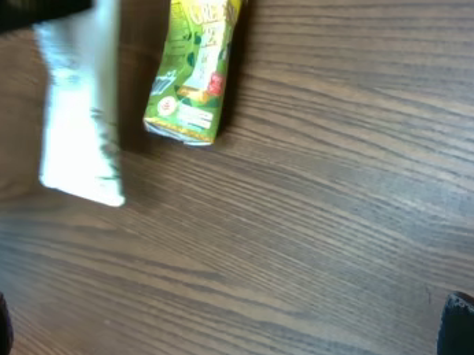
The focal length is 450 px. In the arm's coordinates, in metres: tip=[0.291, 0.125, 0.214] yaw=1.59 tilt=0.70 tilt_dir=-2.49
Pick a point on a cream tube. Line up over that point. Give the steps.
Cream tube: pixel (78, 39)
Where the gripper would land: (374, 245)
Gap right in the picture: about -0.180 m
Gap up in the picture: about 0.140 m
Picture right, in the arm's axes = (cos(yaw), sin(yaw)) = (cos(1.59), sin(1.59)) = (-0.019, 1.000)
Picture up, in the arm's axes = (-sin(yaw), cos(yaw)) = (-1.000, -0.019)
Move = gap right * picture right + gap up * picture up = -0.180 * (-0.019, 1.000) + 0.140 * (-1.000, -0.019) = (-0.137, -0.183) m
New position = tip + move = (0.291, 0.125) + (-0.137, -0.183) = (0.154, -0.058) m
Length of the move = sqrt((-0.137)^2 + (-0.183)^2) = 0.229 m
Already lined up (within 0.02 m)? 0.229 >= 0.02, so no
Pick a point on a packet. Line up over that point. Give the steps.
Packet: pixel (185, 106)
Where the gripper would land: (374, 245)
Gap right in the picture: about -0.122 m
Gap up in the picture: about 0.097 m
Picture right, in the arm's axes = (cos(yaw), sin(yaw)) = (cos(1.59), sin(1.59)) = (-0.019, 1.000)
Picture up, in the arm's axes = (-sin(yaw), cos(yaw)) = (-1.000, -0.019)
Move = gap right * picture right + gap up * picture up = -0.122 * (-0.019, 1.000) + 0.097 * (-1.000, -0.019) = (-0.095, -0.124) m
New position = tip + move = (0.291, 0.125) + (-0.095, -0.124) = (0.196, 0.001) m
Length of the move = sqrt((-0.095)^2 + (-0.124)^2) = 0.156 m
Already lined up (within 0.02 m)? 0.156 >= 0.02, so no
